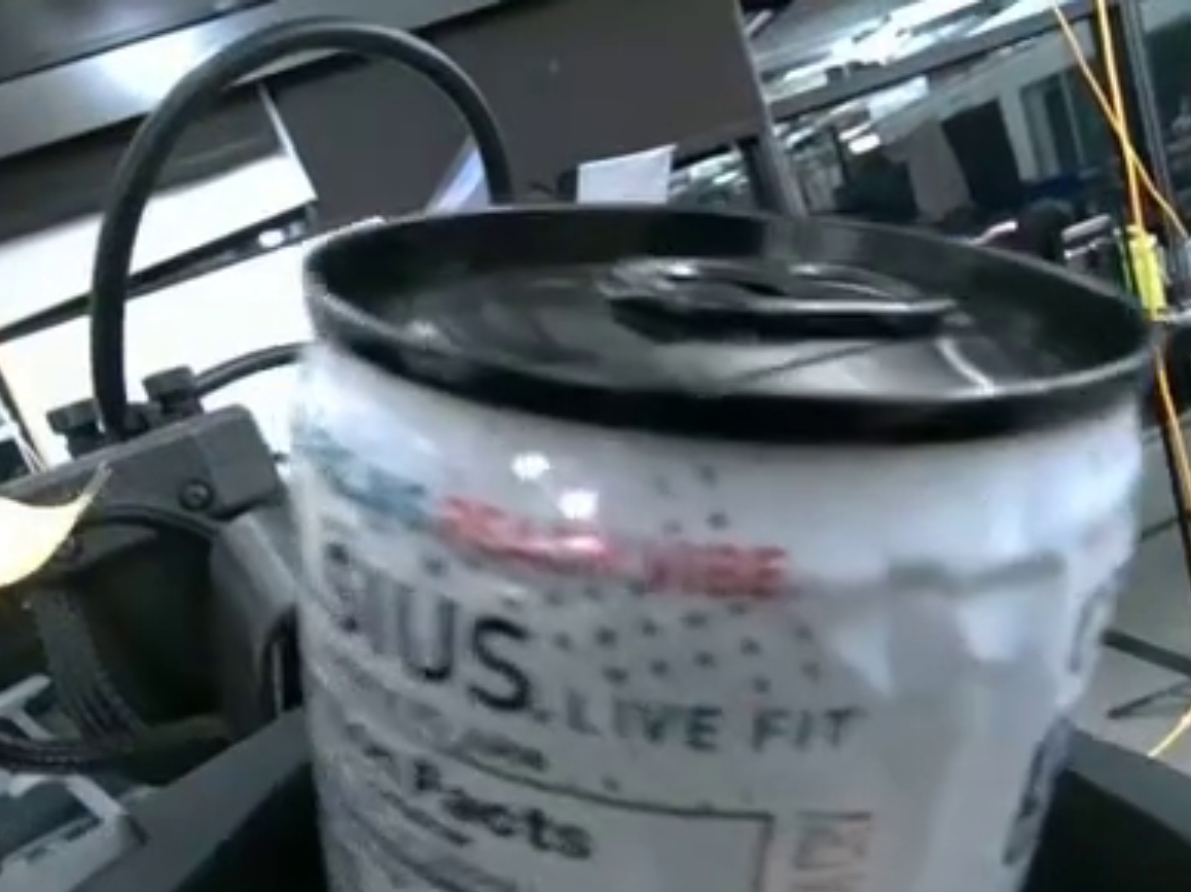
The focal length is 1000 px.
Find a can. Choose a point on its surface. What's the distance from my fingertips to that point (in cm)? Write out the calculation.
Where the fingertips would meet: pixel (688, 727), depth ~ 10.9 cm
Can: pixel (720, 458), depth ~ 5.5 cm
Ahead = object depth - fingertip depth = 5.5 - 10.9 = -5.4 cm
Right of the fingertips ~ -0.3 cm
Down from the fingertips ~ -2.4 cm
Total distance = sqrt(ahead**2 + right**2 + down**2) = sqrt((-5.4)**2 + (-0.3)**2 + (-2.4)**2) = 5.9 cm
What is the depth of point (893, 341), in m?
0.075
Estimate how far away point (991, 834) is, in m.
0.067
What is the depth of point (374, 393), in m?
0.061
